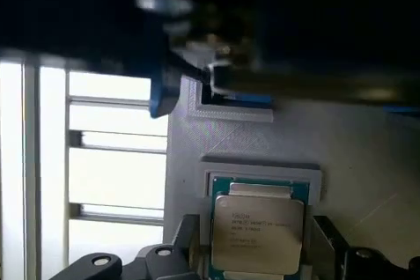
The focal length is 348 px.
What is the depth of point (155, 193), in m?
0.181
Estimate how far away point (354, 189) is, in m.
0.172
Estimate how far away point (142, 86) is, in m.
0.175
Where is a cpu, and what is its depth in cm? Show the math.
Location: (256, 231)
Endpoints: (211, 228), (302, 234)
Apparent size = sqrt((302 - 211)^2 + (234 - 228)^2) = 91 px
Physical size: about 4.2 cm
Depth = focal length * physical size / apparent size = 348 * 4.2 / 91 = 16.1 cm
